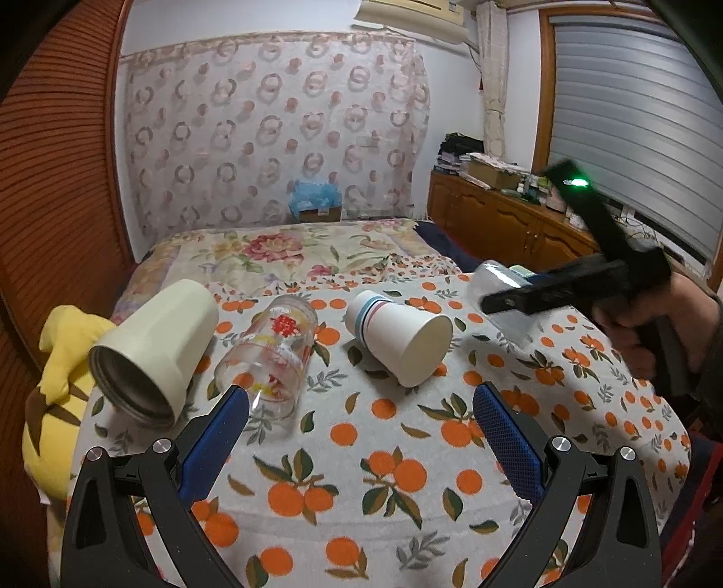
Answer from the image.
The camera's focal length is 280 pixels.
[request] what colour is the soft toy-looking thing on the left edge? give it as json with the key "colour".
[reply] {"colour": "yellow"}
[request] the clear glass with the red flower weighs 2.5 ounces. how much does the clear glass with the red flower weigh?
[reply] 2.5 ounces
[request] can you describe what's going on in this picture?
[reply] a few cups are lying on their sides on a patterned cloth, with a gripper's two jaws at the bottom of the view. on the right, a hand is holding another black gripper near a pale cup. there's a patterned curtain and a wooden cabinet further back.
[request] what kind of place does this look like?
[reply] it looks like a bedroom in a home.
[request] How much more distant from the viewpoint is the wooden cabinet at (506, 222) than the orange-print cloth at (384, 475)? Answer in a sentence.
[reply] From the camera, the wooden cabinet at (506, 222) is more distant than the orange-print cloth at (384, 475) by 1.306 metres.
